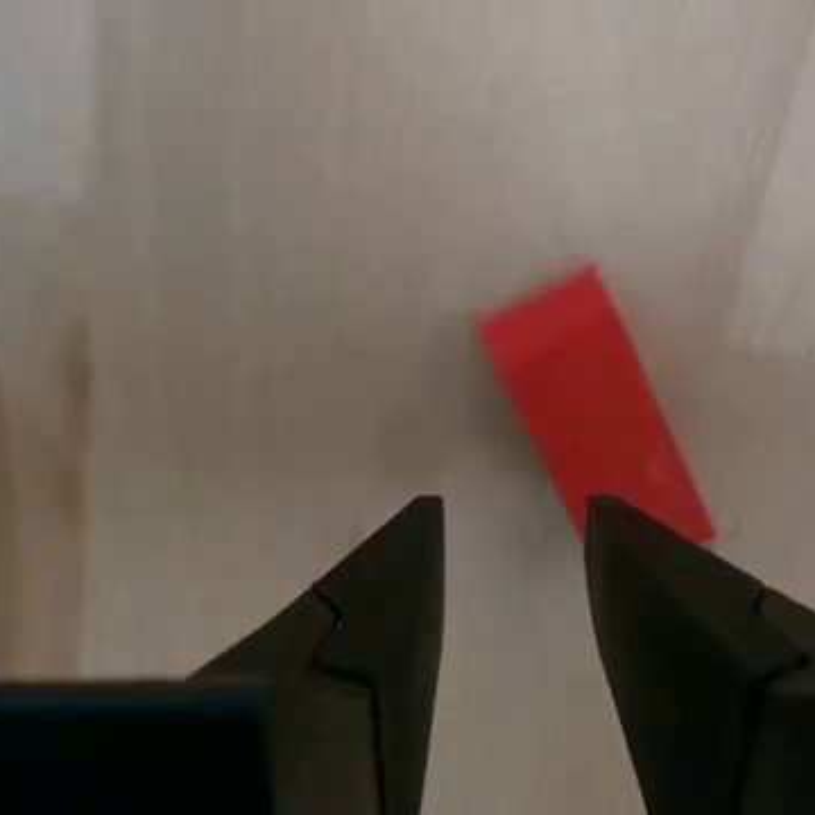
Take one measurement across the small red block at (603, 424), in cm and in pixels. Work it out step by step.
Physical span ~ 2.0 cm
Opposite edges: (537, 456), (658, 398)
Span in the image = sqrt((658 - 537)**2 + (456 - 398)**2) = 134 px
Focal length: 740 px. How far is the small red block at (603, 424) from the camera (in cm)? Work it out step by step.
Depth = focal length * physical span / span in the image = 740 * 2.0 / 134 = 11.0 cm
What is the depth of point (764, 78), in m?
0.101
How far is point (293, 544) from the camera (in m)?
0.121
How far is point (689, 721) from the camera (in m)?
0.071
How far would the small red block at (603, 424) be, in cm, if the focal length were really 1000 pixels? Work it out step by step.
Depth = focal length * physical span / span in the image = 1000 * 2.0 / 134 = 14.9 cm
